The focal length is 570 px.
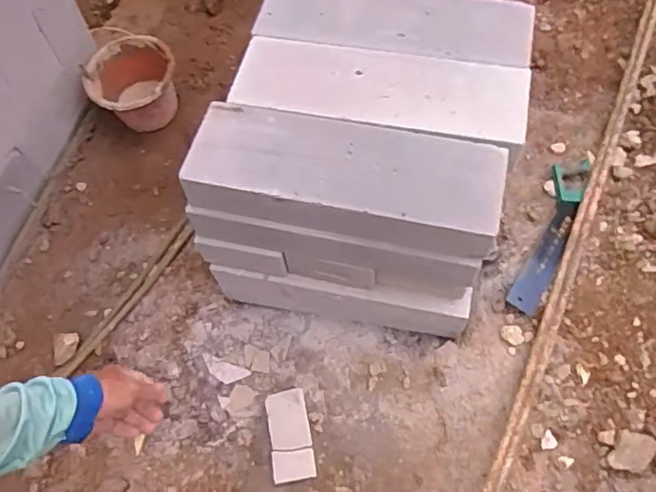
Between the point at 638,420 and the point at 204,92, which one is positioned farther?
the point at 204,92

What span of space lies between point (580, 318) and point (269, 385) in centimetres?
77.1

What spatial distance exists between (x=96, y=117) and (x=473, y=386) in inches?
56.55

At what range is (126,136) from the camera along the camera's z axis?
191.4 cm

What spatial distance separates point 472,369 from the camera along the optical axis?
135.8 centimetres

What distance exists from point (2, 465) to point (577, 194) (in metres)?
1.436

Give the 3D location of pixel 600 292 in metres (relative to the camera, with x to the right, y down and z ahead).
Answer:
(0.655, 0.111, 1.383)

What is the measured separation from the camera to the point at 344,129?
1.132m

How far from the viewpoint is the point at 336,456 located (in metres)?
1.342

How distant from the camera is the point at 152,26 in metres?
2.196

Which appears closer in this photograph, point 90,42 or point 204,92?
point 90,42

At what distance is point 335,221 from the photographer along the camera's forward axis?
1.084 metres

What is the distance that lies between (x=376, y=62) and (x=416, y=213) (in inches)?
15.26

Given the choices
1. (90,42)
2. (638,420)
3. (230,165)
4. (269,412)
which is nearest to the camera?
(230,165)

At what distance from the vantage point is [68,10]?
67.31 inches

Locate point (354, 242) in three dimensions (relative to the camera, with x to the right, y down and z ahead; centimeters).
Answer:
(5.1, -0.7, 112.5)

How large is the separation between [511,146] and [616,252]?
1.827 ft

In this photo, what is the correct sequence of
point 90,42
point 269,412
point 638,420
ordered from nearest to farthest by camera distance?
point 638,420 → point 269,412 → point 90,42

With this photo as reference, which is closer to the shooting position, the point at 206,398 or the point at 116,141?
the point at 206,398

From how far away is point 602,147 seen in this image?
158.4 centimetres

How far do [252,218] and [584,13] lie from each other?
1.527 m

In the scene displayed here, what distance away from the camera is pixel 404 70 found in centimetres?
119.8

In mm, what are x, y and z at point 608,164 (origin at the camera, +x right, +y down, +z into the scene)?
(765, -221, 1566)
